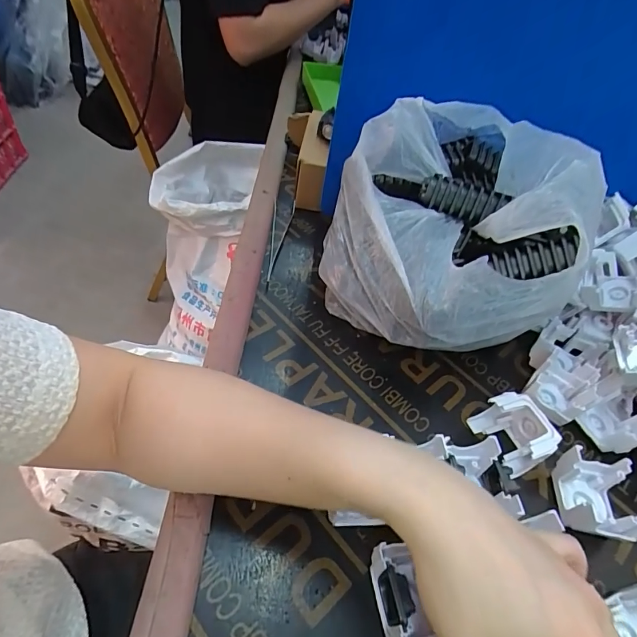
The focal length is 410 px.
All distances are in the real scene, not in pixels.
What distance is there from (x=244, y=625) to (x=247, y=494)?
3.05 inches

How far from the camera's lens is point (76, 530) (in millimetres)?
515

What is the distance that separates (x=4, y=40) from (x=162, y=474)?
235.8 cm

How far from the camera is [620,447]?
34.3 centimetres

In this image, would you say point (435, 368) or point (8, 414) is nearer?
point (8, 414)

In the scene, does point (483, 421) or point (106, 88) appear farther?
point (106, 88)

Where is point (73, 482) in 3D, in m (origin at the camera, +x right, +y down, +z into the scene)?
(-0.240, 0.160, 0.400)

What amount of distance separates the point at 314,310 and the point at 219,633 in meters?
0.272

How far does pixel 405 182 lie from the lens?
382 millimetres

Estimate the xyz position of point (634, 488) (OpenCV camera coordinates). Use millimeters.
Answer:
(265, 142, 341)

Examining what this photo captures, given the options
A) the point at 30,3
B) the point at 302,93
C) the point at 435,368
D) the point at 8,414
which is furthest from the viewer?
the point at 30,3

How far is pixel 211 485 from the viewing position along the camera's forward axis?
0.258 m

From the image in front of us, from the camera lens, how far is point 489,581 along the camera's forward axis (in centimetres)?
17.4

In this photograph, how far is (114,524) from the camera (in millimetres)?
410

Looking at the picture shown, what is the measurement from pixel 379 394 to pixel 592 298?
0.737ft

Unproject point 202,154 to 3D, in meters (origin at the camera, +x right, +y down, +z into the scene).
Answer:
(-0.263, -0.370, 0.922)

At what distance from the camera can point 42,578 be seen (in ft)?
1.107

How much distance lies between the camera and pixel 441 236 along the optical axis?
0.337 m

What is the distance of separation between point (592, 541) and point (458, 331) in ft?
0.659

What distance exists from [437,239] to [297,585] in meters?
0.272

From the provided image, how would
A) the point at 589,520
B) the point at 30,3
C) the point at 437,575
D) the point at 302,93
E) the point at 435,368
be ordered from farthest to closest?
1. the point at 30,3
2. the point at 302,93
3. the point at 435,368
4. the point at 589,520
5. the point at 437,575

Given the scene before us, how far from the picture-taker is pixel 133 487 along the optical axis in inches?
16.79
